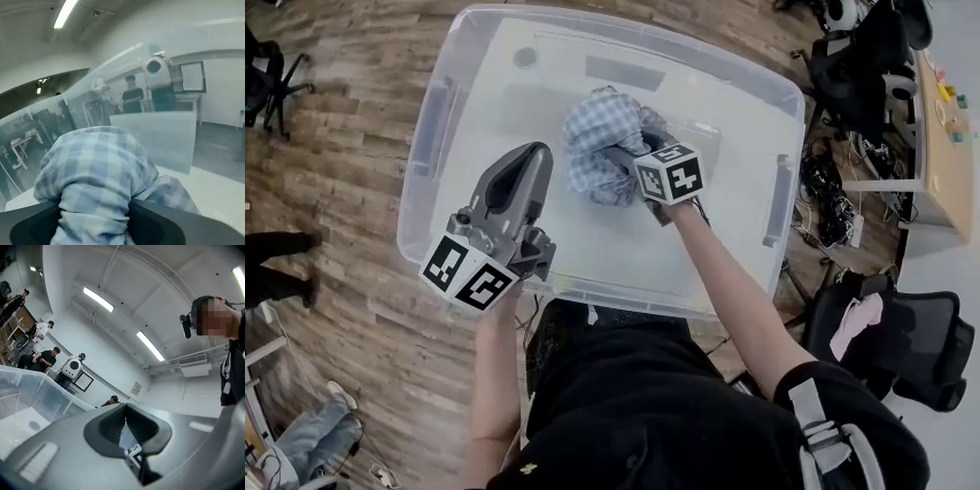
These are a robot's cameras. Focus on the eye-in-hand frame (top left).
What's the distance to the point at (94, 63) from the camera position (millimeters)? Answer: approximately 3616 millimeters
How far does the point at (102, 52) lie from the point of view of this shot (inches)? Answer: approximately 126.2 inches
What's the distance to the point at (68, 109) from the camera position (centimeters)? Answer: approximately 34.2 centimeters
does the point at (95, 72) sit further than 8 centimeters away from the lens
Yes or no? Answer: yes
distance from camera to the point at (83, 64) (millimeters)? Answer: approximately 3440 millimeters
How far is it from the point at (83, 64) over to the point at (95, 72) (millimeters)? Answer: approximately 4000 millimeters
